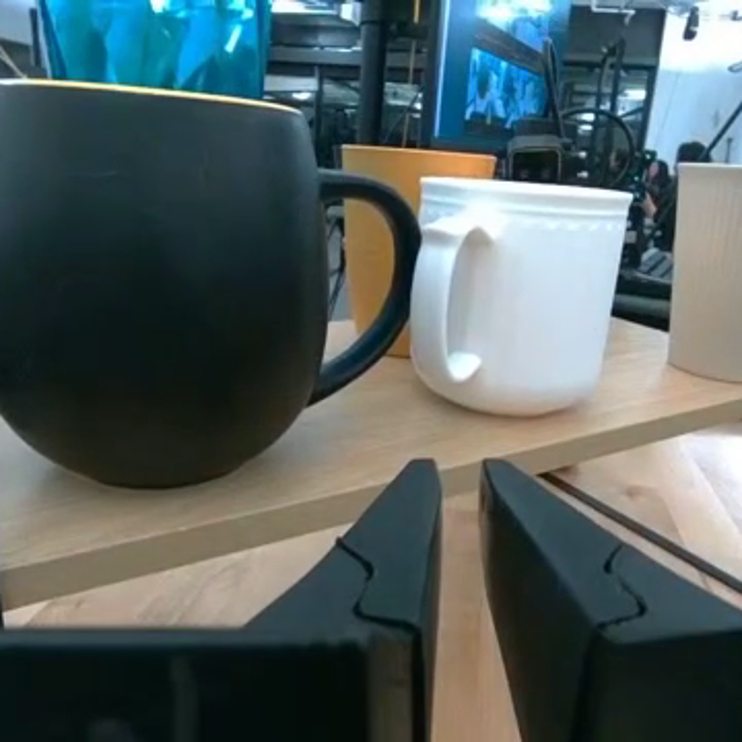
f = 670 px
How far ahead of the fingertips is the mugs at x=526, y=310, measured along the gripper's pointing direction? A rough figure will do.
About 0.14 m

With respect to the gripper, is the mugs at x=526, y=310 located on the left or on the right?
Right

